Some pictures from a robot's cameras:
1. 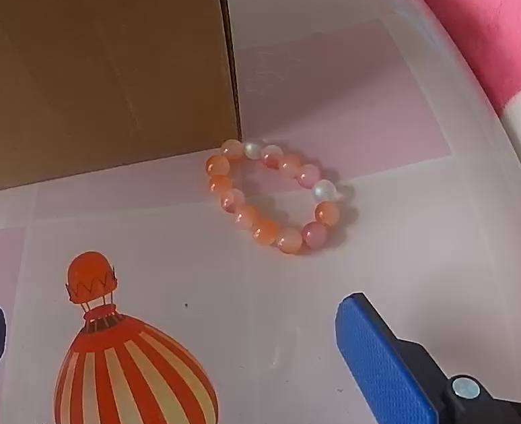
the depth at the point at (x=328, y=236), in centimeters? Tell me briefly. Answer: The depth of the point at (x=328, y=236) is 16.0 centimeters.
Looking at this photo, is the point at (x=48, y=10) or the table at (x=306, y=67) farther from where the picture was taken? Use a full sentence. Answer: Comparing the table at (x=306, y=67) and the point at (x=48, y=10), the more distant object is the table at (x=306, y=67).
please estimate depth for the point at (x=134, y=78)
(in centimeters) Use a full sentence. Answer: The camera is separated from the point at (x=134, y=78) by 13.8 centimeters.
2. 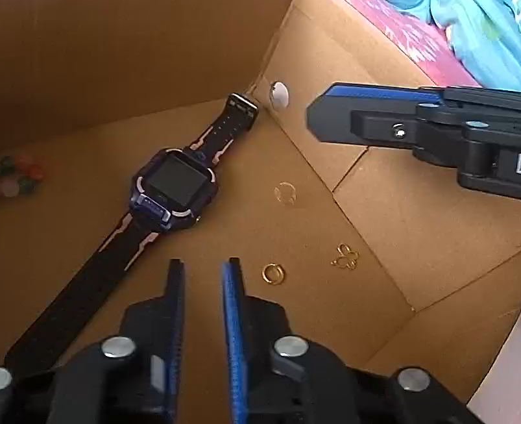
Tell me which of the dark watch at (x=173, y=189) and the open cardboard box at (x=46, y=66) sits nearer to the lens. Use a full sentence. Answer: Comparing the dark watch at (x=173, y=189) and the open cardboard box at (x=46, y=66), the smaller distance from the camera belongs to the open cardboard box.
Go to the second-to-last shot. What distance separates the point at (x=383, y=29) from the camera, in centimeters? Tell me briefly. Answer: The scene depth at the point at (x=383, y=29) is 21.3 centimeters.
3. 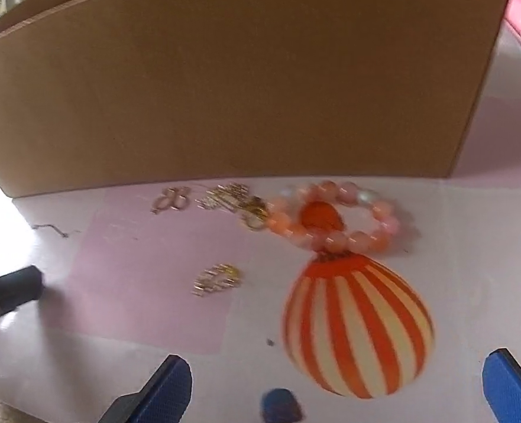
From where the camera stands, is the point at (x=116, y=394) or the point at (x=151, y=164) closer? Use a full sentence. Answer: For the point at (x=116, y=394) versus the point at (x=151, y=164), closer to the camera is the point at (x=116, y=394).
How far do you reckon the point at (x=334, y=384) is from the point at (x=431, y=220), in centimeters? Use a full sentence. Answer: The point at (x=431, y=220) lies at a distance from the point at (x=334, y=384) of about 9.0 centimeters.
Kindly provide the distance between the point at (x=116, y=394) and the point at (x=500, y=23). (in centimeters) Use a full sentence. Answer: distance from the point at (x=116, y=394) to the point at (x=500, y=23) is roughly 20.8 centimeters
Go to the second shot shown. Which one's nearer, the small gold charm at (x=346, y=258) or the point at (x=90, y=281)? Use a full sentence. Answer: For the small gold charm at (x=346, y=258) versus the point at (x=90, y=281), closer to the camera is the point at (x=90, y=281).
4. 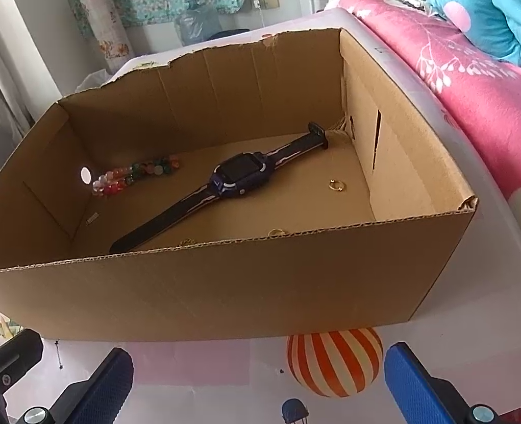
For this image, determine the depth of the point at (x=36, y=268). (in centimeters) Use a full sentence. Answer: From where the picture was taken, the point at (x=36, y=268) is about 11.4 centimeters away.
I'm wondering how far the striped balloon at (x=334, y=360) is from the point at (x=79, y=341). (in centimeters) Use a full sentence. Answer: Between the point at (x=79, y=341) and the striped balloon at (x=334, y=360), the distance is 19.7 centimeters.
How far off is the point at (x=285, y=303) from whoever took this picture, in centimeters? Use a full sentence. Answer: Measured from the camera, the point at (x=285, y=303) is 14.4 centimeters away.
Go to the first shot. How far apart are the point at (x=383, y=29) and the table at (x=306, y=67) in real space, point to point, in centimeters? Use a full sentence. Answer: Measured in 3D, the distance from the point at (x=383, y=29) to the table at (x=306, y=67) is 5.7 centimeters.
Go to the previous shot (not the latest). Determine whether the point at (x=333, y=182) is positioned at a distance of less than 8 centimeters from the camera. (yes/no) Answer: no
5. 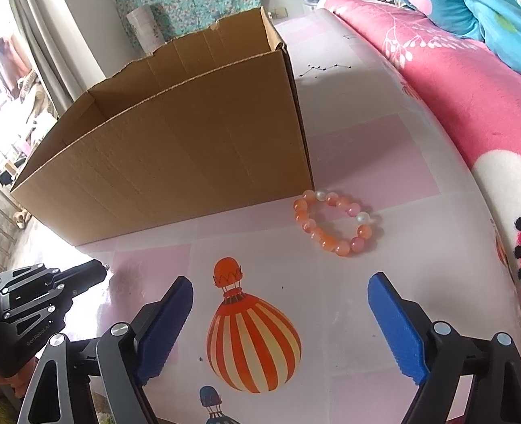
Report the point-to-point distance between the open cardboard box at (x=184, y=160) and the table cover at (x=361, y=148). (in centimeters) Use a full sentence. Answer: The distance from the open cardboard box at (x=184, y=160) to the table cover at (x=361, y=148) is 14.1 centimeters.
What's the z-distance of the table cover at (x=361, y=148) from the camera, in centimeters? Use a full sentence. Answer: The estimated depth of the table cover at (x=361, y=148) from the camera is 19.1 centimeters.
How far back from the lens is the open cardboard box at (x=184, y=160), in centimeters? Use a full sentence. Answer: The open cardboard box at (x=184, y=160) is at a depth of 15.2 centimeters.
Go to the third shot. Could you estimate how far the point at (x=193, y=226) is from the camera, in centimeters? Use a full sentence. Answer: The point at (x=193, y=226) appears at a camera distance of 17.6 centimeters.
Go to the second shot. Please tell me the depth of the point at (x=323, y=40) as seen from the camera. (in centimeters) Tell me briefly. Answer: The depth of the point at (x=323, y=40) is 23.9 centimeters.
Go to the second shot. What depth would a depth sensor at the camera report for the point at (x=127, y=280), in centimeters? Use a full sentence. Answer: Seen from the camera, the point at (x=127, y=280) lies at a depth of 19.3 centimeters.
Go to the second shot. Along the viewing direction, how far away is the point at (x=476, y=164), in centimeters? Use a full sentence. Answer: The camera is separated from the point at (x=476, y=164) by 10.4 centimeters.
